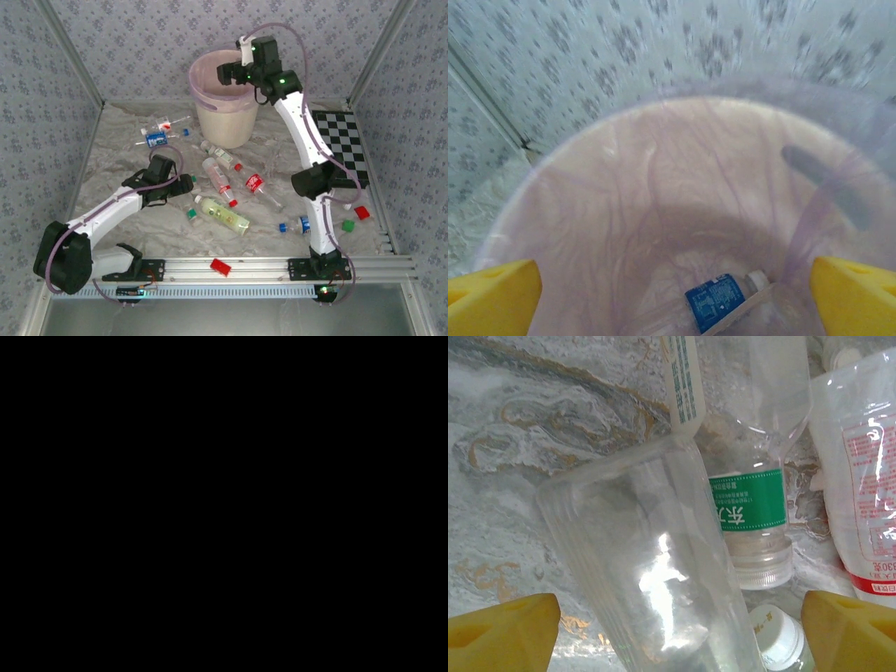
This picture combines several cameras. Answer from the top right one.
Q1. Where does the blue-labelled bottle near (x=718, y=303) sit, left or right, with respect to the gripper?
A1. Confirmed: right.

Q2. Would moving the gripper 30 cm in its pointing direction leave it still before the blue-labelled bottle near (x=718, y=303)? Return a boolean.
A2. False

